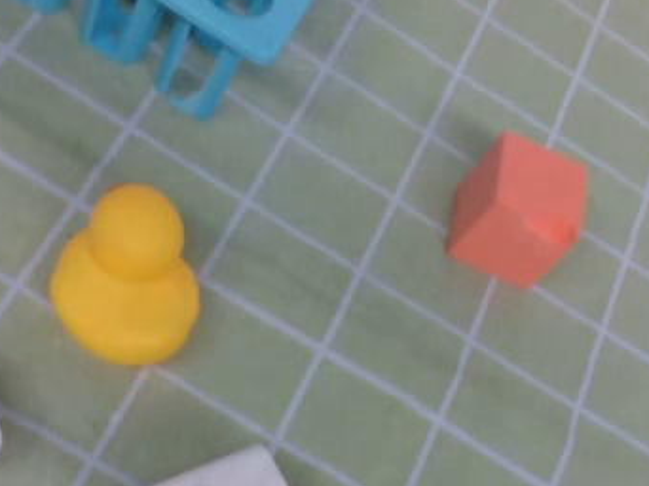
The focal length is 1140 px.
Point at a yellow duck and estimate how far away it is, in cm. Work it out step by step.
Pixel: (126, 291)
Edge pixels: (85, 347), (181, 219)
Span in the image = sqrt((181 - 85)^2 + (347 - 219)^2) = 160 px
Actual span: about 4.9 cm
Depth = focal length * actual span / span in the image = 1140 * 4.9 / 160 = 34.9 cm
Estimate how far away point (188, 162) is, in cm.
40.9
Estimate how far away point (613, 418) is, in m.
0.435
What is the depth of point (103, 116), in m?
0.404
